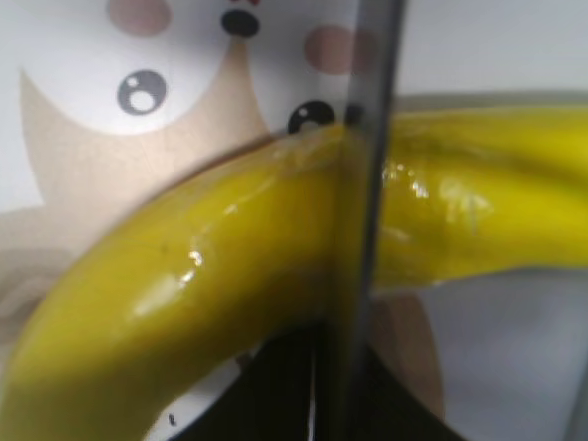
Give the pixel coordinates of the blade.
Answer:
(367, 181)

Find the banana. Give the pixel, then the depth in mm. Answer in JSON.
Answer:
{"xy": [182, 281], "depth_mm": 94}

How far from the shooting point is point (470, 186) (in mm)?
94

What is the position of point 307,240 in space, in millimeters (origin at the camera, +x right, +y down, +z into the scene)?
(3, 4, 95)

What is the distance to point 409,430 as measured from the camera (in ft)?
0.223

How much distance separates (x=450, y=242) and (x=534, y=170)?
0.021 meters

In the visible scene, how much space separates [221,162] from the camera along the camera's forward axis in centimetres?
11.6

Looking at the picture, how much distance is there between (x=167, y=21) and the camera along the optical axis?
10.7 centimetres

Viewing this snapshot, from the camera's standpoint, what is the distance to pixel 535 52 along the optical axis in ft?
0.377

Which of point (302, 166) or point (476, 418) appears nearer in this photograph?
point (302, 166)

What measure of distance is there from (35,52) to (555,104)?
0.120 meters

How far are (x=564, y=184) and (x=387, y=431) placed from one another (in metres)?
0.060

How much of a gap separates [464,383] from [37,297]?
113 mm

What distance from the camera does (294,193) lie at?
93 millimetres

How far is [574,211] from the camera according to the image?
0.315 feet

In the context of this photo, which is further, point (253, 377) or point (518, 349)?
point (518, 349)

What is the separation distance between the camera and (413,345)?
131 millimetres

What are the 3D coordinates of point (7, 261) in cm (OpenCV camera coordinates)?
(-6.8, 1.0, 12.0)

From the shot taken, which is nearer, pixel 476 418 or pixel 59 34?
pixel 59 34
